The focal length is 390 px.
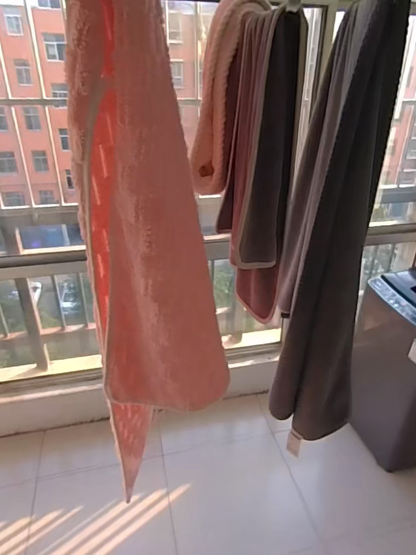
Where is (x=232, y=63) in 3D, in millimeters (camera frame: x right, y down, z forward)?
(36, -311, 561)

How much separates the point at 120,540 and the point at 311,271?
172.7cm

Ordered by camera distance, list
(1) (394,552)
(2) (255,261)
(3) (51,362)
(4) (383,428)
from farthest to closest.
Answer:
(3) (51,362) > (4) (383,428) > (1) (394,552) > (2) (255,261)

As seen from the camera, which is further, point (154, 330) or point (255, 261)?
point (255, 261)

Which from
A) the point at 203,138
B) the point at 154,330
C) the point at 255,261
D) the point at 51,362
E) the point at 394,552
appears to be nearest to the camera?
the point at 154,330

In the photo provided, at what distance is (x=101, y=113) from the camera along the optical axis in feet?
1.21

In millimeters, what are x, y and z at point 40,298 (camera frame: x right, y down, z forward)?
(-894, 113, 2123)

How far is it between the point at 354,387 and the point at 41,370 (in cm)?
170.6

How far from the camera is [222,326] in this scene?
2292 millimetres

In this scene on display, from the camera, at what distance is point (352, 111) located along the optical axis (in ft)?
1.57

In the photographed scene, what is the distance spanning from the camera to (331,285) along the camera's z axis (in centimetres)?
57.5

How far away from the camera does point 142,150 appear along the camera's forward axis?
13.78 inches

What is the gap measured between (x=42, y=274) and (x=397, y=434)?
6.424 feet

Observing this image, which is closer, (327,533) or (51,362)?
(327,533)

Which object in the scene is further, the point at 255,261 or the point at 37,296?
the point at 37,296

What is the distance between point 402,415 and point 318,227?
65.87 inches

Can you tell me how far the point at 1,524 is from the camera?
1643 mm

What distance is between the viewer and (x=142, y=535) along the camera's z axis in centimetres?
176.6

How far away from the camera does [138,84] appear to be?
32.9 centimetres

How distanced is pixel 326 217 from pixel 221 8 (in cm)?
33.7

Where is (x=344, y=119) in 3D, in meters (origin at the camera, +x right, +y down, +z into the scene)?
(0.173, -0.200, 0.487)

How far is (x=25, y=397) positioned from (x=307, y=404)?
187.9cm

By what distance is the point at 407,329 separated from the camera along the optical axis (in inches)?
67.70
